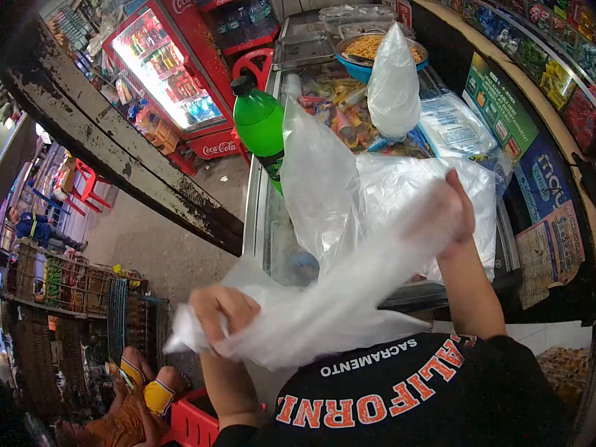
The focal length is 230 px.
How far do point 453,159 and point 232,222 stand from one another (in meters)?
0.61

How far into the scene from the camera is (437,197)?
146 millimetres

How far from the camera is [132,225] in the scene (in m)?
2.18

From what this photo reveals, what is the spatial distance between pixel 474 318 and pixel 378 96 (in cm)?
39.7

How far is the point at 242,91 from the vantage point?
1.12 meters

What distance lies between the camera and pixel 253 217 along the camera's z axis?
1.826ft

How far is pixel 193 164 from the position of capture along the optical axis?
2.00m

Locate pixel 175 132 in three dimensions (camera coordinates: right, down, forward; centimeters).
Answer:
(-97.9, -71.2, 152.0)

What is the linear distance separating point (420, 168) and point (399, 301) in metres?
0.42

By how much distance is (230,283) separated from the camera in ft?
0.93

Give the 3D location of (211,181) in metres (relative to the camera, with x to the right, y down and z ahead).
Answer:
(-0.731, -0.349, 1.811)

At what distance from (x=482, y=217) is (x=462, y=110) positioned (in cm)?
34.0

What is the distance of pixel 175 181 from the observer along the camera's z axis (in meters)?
0.43

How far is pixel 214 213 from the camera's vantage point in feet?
1.84

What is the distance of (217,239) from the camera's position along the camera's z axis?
1.876 feet

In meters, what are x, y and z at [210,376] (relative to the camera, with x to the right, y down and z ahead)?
(-0.129, 0.214, 0.253)
